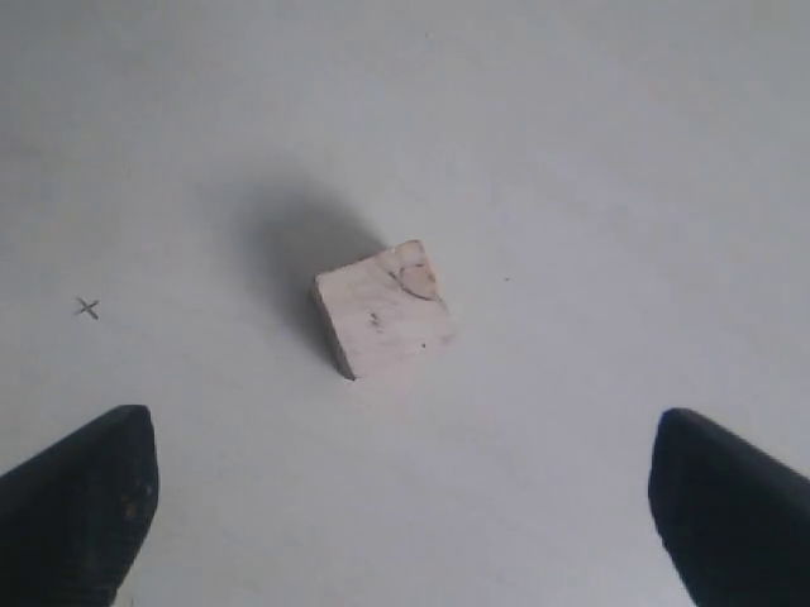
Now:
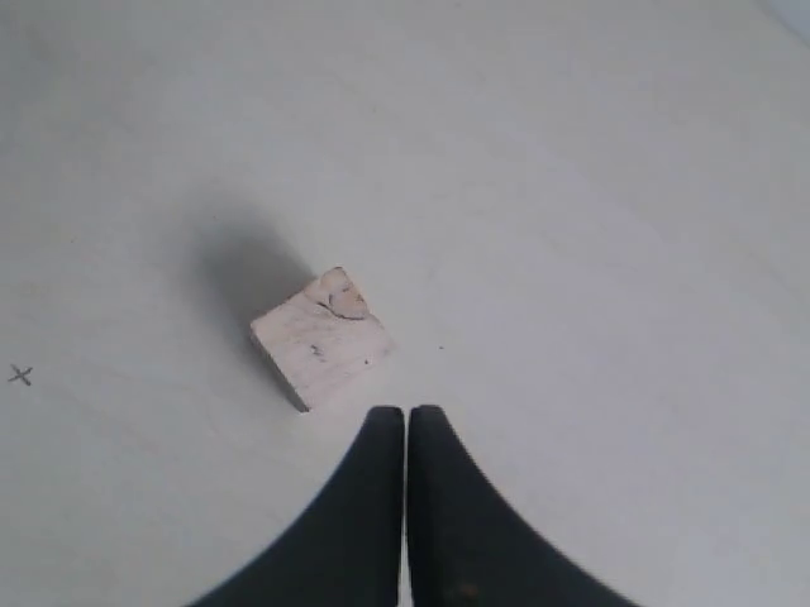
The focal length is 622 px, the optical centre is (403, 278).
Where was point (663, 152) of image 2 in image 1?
[740, 67]
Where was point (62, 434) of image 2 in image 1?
[132, 365]
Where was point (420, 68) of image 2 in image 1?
out of view
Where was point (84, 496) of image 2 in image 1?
[156, 424]
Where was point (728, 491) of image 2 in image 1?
[800, 422]
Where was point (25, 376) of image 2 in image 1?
[92, 309]
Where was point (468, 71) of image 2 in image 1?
out of view
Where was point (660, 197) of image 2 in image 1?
[735, 117]
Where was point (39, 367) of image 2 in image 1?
[106, 301]
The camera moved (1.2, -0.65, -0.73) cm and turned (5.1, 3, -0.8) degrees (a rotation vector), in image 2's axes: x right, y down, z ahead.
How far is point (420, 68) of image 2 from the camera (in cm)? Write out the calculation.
Same point in image 1: out of view, so can't triangulate
Depth by eye ≈ 30.1 cm
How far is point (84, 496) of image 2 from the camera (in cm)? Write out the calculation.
Same point in image 1: (156, 424)
Lens distortion: small
Corrected for the turn = (156, 424) rotated by (-5.1, -3, 0.8) degrees = (108, 484)
Shift in x = 108 − 84 = 24 px
Pixels from centre = 108 − 403 = -295 px
Depth = (focal length × move right − pixels from centre × move ahead) ÷ shift = (622 × 1.2 − (-295) × (-0.73)) ÷ 24 = (746.4 − 215.35) ÷ 24 = 531.05 ÷ 24 = 22.1 cm
